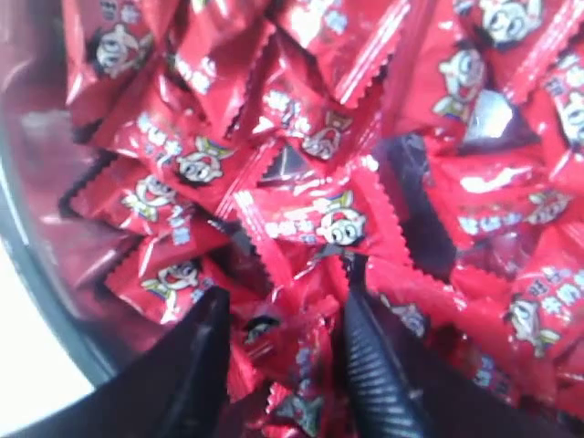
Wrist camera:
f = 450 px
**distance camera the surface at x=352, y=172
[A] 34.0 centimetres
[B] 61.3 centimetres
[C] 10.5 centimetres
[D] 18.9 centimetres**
[C] 10.5 centimetres

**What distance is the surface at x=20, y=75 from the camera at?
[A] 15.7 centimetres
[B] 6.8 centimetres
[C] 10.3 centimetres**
[C] 10.3 centimetres

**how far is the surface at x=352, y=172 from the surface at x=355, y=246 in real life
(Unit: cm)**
1.9 centimetres.

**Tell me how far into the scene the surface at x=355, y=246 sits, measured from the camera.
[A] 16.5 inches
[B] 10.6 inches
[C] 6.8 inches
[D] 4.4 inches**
[D] 4.4 inches

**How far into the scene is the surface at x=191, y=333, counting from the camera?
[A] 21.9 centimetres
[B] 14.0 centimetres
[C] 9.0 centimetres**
[C] 9.0 centimetres

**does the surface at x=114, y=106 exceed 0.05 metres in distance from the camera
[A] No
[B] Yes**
[B] Yes

